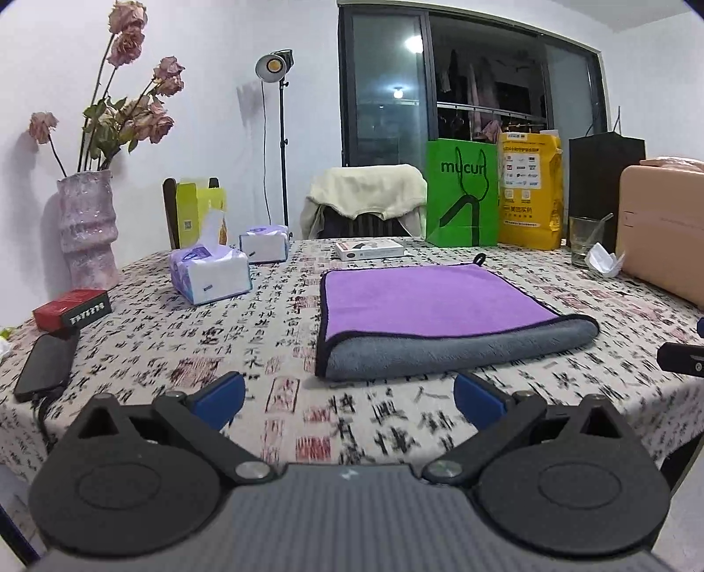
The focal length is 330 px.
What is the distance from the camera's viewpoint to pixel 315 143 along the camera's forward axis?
1953 mm

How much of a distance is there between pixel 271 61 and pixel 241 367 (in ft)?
6.105

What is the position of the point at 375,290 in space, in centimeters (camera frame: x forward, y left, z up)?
(45.5, -3.5, 0.4)

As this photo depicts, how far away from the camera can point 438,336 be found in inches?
11.44

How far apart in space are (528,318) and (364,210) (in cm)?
130.6

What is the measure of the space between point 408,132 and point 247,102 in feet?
3.664

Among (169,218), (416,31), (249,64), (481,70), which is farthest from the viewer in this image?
(481,70)

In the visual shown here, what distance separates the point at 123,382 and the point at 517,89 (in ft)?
13.496

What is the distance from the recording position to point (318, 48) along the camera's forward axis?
175.9 cm

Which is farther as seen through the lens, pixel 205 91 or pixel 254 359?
pixel 205 91

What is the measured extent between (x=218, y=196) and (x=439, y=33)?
2956mm

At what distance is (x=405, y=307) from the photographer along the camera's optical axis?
0.395 meters

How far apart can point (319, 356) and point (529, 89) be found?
160.33 inches

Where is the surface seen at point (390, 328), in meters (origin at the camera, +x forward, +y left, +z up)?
(0.339, -0.041, -0.037)

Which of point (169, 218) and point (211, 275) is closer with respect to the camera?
point (211, 275)

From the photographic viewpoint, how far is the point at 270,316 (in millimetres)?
389

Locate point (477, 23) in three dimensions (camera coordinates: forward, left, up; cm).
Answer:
(179.6, -100.8, 213.8)

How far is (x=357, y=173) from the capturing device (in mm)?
1549

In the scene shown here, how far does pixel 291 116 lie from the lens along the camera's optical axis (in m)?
1.879

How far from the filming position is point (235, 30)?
1330mm

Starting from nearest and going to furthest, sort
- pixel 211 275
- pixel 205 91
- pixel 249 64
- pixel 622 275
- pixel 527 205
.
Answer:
pixel 211 275 < pixel 622 275 < pixel 527 205 < pixel 205 91 < pixel 249 64

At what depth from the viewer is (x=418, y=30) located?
1793mm

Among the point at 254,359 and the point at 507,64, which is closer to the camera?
the point at 254,359
